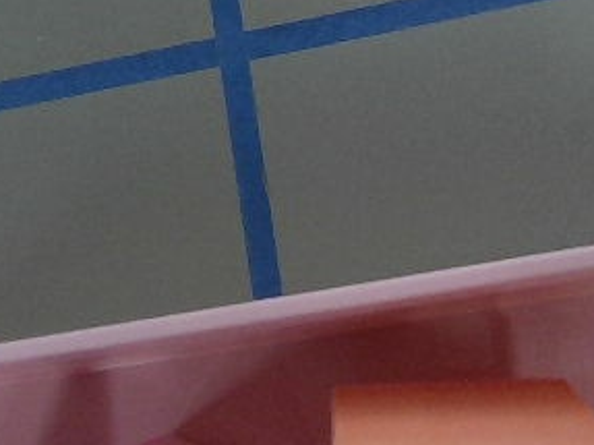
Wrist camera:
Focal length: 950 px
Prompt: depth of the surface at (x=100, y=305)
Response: ~323 mm

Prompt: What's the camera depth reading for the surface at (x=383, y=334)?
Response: ~298 mm

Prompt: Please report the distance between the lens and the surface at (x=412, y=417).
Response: ~218 mm

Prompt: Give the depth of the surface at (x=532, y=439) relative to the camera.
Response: ~199 mm

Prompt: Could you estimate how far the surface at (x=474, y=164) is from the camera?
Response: ~299 mm

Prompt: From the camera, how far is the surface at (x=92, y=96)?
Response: ~328 mm

